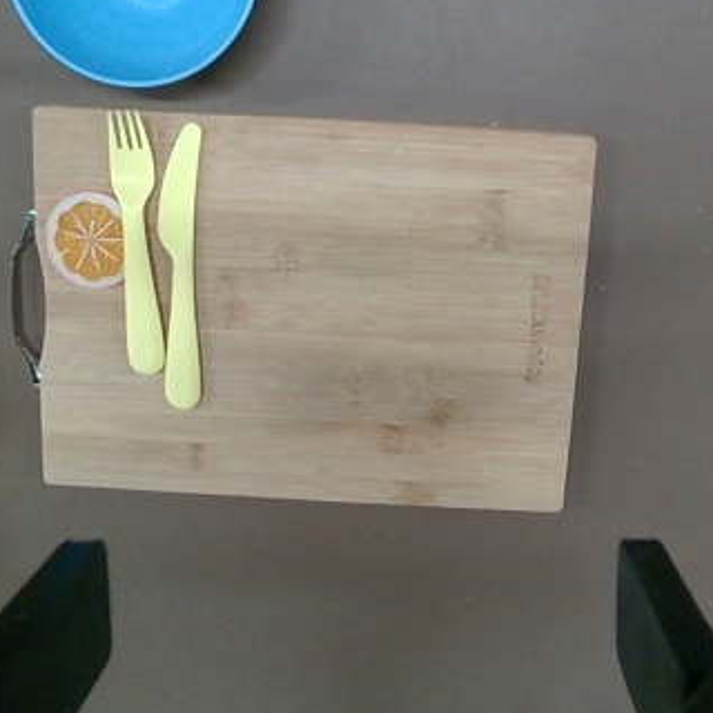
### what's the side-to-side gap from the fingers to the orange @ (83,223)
That's 7.4 inches to the left.

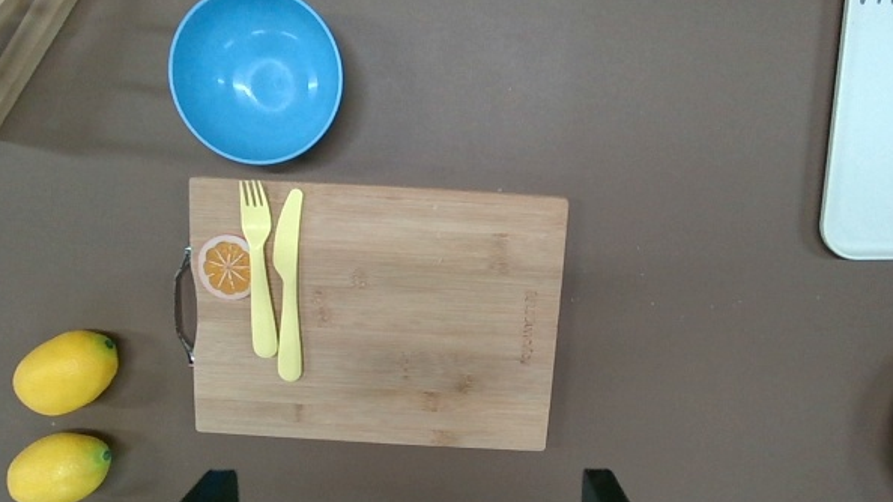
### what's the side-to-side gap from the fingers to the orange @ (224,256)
That's 7.3 inches to the left.

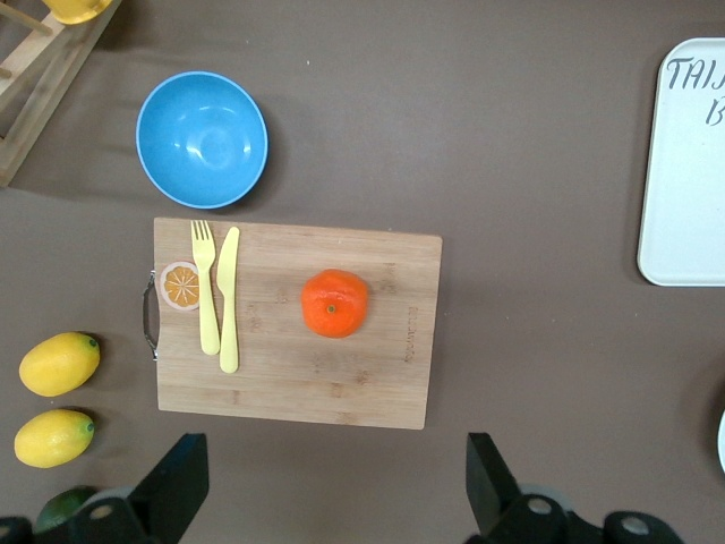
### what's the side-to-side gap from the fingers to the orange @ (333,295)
That's 0.9 inches to the left.

